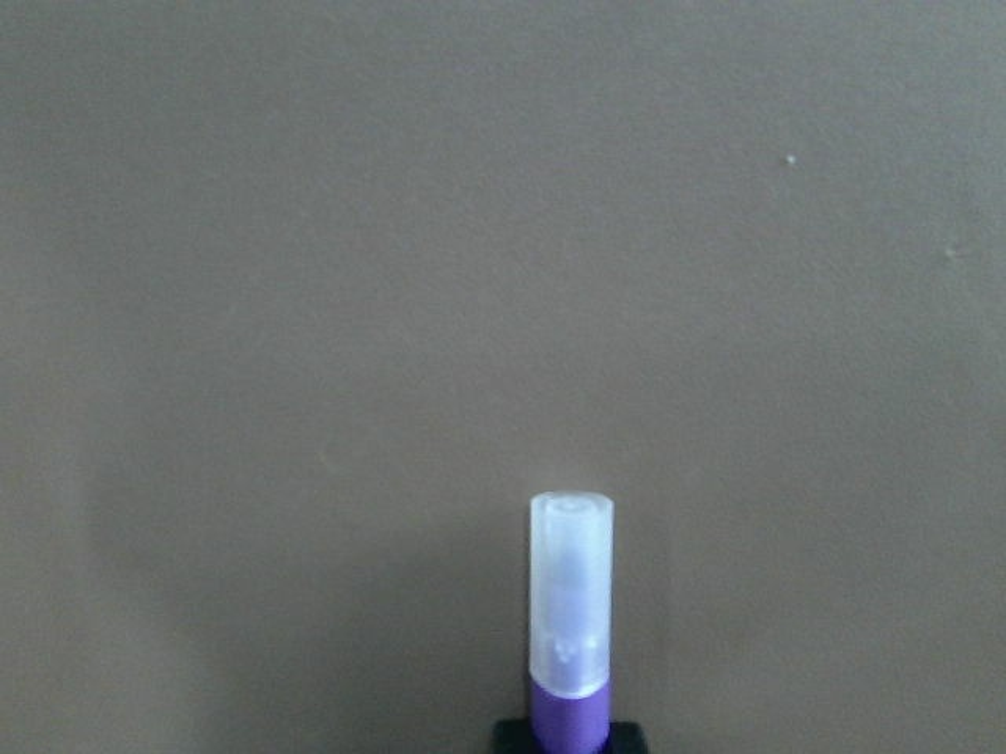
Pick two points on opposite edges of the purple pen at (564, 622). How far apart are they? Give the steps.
Physical span ≈ 1.5 cm
Edge pixels: (531, 622), (609, 623)
Span in the image = sqrt((609 - 531)^2 + (623 - 622)^2) = 78 px
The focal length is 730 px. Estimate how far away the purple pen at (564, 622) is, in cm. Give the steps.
Depth = focal length * physical span / span in the image = 730 * 1.5 / 78 = 14.0 cm
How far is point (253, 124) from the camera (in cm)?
13.4
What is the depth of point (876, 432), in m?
0.14
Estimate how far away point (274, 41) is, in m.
0.13
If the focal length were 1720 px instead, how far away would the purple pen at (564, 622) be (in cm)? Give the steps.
Depth = focal length * physical span / span in the image = 1720 * 1.5 / 78 = 33.1 cm
